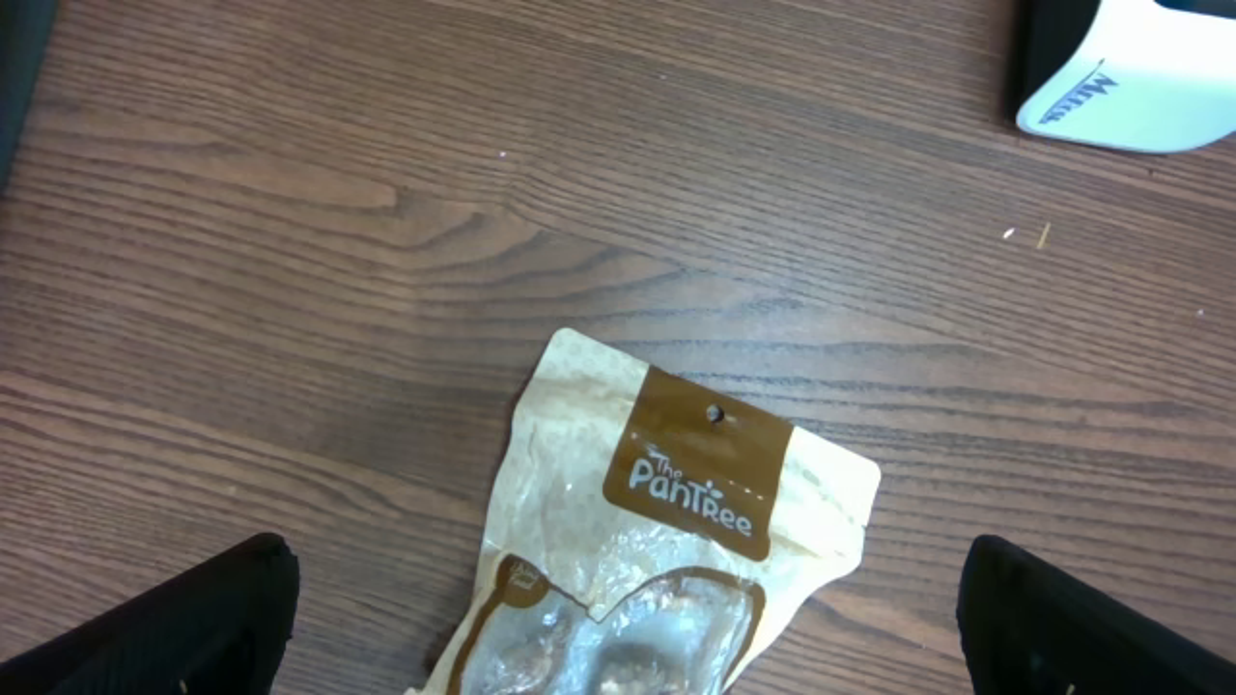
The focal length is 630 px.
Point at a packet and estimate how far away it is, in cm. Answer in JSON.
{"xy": [680, 510], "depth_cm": 26.7}
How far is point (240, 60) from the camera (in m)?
0.286
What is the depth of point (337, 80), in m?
0.287
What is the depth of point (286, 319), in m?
0.279
